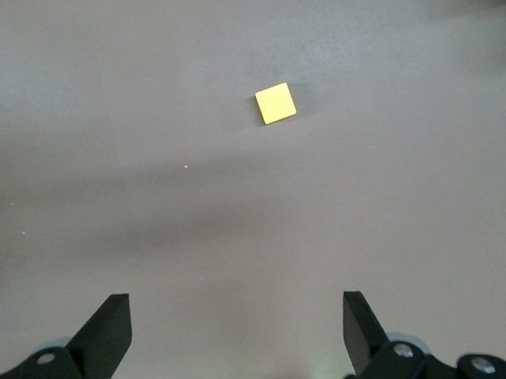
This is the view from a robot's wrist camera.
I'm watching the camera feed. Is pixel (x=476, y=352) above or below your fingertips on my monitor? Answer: below
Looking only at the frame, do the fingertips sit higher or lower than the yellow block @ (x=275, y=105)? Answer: lower
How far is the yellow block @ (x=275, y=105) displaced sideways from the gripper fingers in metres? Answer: 0.036m to the right
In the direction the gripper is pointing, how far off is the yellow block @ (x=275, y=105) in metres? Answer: 0.383m
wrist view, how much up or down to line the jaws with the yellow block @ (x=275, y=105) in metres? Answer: 0.108m up
